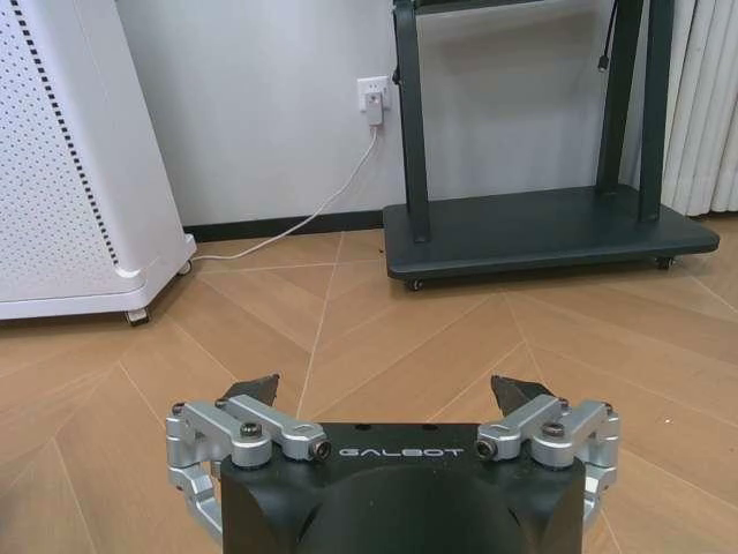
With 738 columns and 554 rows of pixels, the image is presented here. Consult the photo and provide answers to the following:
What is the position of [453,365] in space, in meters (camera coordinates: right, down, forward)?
(0.158, 0.150, 0.787)

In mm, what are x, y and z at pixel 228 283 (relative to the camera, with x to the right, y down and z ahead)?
(-350, 9, 1172)

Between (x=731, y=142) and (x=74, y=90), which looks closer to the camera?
(x=74, y=90)

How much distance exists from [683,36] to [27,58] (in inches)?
52.04

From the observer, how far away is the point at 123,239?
0.916m

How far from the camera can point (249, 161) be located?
4.379 feet

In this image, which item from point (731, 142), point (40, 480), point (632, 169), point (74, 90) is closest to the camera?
point (40, 480)

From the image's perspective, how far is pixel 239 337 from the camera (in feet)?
3.065

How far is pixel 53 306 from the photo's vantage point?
97.0cm

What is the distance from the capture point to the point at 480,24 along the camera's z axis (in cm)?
113.9

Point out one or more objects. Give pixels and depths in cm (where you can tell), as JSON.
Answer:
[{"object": "black TV stand", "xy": [542, 225], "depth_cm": 106.8}, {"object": "wall socket", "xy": [371, 95], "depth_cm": 120.3}, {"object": "white cable", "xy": [291, 230]}]

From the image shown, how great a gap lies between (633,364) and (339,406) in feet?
1.606

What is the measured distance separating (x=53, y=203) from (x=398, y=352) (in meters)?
0.722

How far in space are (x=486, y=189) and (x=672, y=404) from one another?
0.818 m

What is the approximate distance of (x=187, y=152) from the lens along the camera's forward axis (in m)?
1.333

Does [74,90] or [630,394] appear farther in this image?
[74,90]

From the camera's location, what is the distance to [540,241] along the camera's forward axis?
0.993m

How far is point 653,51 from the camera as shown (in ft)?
3.015
